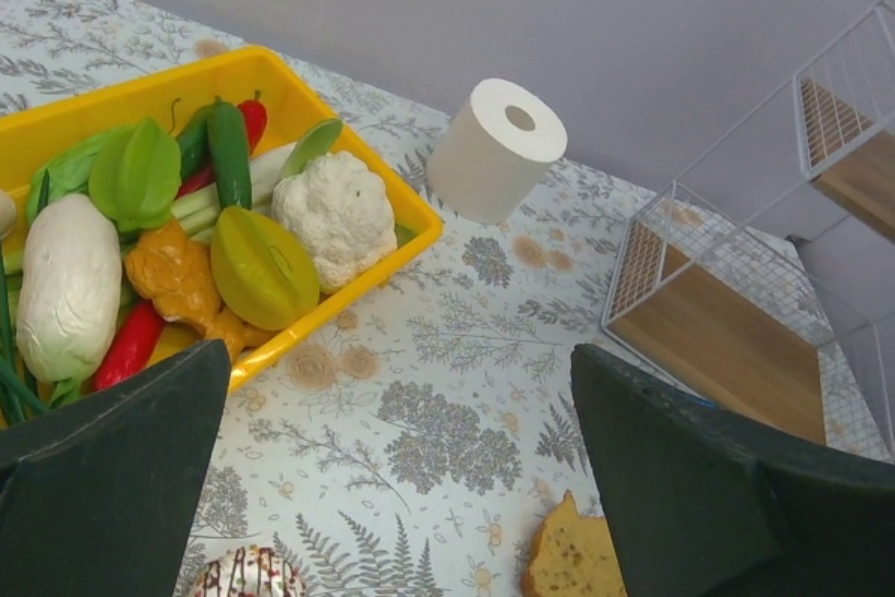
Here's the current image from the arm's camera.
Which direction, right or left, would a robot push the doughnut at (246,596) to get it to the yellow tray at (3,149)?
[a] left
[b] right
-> [a] left
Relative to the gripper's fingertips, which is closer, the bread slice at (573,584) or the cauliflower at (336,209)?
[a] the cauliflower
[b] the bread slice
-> [a] the cauliflower
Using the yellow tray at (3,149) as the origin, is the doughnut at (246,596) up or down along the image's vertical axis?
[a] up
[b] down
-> [b] down
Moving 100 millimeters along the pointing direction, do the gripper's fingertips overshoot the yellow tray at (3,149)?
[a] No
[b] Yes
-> [a] No
